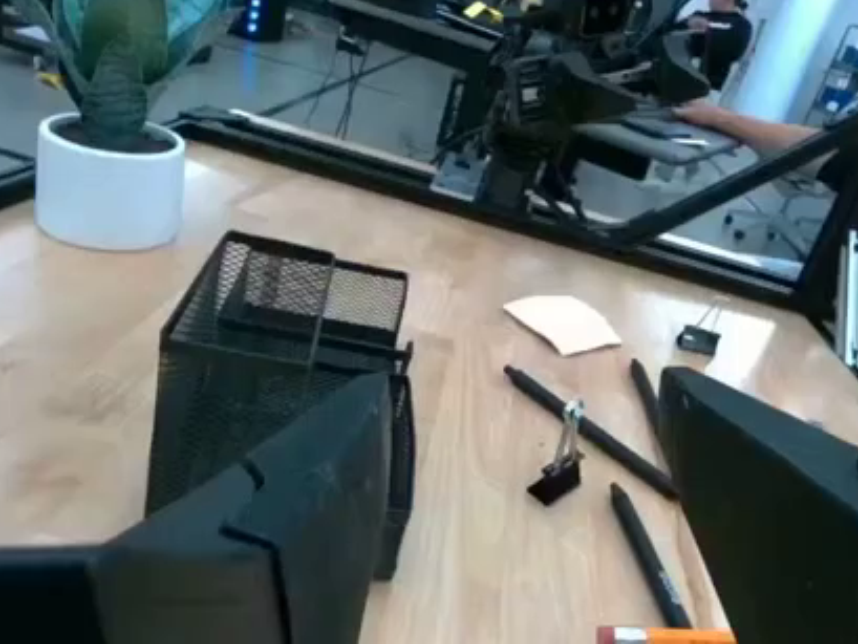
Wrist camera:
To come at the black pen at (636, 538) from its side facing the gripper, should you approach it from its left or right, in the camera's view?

left

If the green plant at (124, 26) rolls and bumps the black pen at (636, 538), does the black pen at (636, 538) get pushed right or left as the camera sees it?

right

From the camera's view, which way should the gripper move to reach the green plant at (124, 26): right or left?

left

